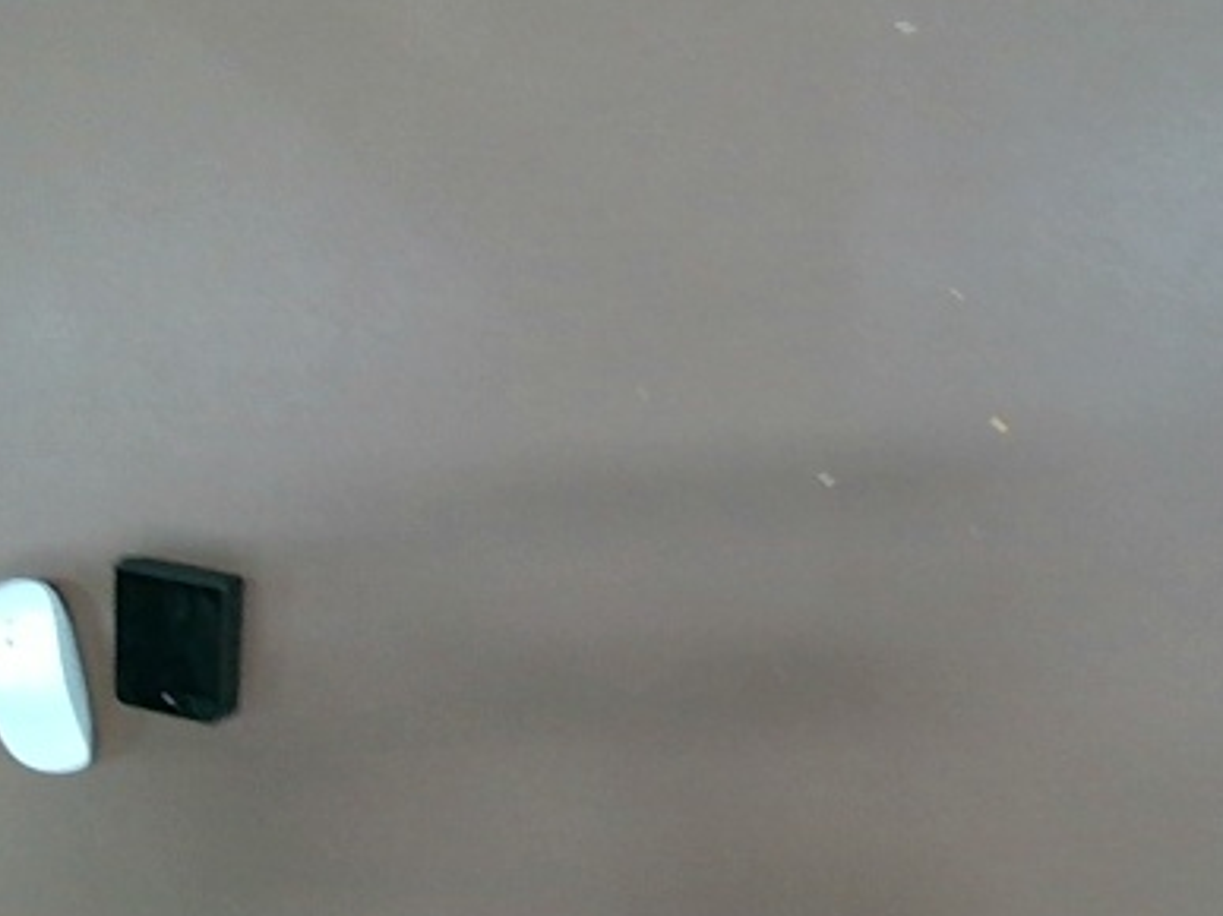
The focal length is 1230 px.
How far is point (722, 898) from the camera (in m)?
0.624
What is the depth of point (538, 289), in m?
0.593
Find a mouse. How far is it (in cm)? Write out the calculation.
Location: (36, 680)
Endpoints: (15, 581), (46, 771)
Span in the image = √((46 − 15)² + (771 − 581)²) = 193 px
Physical span ≈ 11.2 cm
Distance from the camera = focal length × physical span ÷ span in the image = 1230 × 11.2 ÷ 193 = 71.4 cm
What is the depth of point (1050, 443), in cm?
54.6
